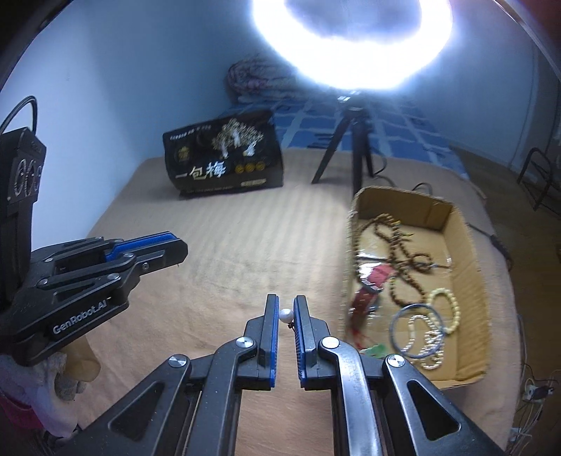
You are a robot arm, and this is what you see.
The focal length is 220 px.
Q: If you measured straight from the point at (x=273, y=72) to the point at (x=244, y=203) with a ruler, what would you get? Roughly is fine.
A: Estimated: 852 millimetres.
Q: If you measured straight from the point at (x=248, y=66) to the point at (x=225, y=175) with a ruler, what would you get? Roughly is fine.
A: Estimated: 832 millimetres.
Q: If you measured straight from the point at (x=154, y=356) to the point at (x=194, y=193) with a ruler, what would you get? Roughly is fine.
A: Estimated: 343 millimetres.
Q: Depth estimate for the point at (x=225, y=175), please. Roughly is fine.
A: About 390 millimetres from the camera.
